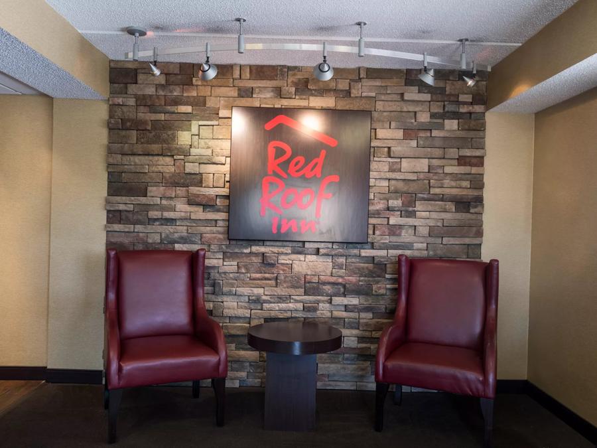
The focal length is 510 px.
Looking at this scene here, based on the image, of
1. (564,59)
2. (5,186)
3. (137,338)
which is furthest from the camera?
(5,186)

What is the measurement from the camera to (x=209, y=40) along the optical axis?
11.2 feet

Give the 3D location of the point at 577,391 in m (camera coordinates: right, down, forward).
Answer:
(1.76, 1.06, 3.23)

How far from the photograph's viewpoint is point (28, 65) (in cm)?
303

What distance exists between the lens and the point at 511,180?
389cm

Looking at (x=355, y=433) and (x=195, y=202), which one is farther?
(x=195, y=202)

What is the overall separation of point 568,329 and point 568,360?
201 millimetres

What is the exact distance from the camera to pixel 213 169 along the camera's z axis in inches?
152

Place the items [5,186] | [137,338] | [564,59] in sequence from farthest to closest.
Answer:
[5,186] > [137,338] > [564,59]

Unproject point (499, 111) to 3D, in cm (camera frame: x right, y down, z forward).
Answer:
(151, -85, 384)

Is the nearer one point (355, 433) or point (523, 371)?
point (355, 433)

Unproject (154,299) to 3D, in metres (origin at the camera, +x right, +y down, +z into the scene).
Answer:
(-0.99, 0.52, 3.50)

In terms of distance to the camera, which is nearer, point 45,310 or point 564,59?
point 564,59

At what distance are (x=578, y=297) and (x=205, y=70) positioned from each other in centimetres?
274

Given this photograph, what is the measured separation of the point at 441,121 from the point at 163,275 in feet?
7.69

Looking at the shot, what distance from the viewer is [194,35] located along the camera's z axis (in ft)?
10.9

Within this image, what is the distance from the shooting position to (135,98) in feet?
12.7

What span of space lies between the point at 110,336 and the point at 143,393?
890mm

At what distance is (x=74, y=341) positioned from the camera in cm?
388

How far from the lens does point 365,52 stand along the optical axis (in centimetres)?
297

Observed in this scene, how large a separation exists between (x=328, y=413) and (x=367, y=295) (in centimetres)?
92

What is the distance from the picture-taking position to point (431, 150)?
3.87 m

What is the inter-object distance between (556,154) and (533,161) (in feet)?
1.08
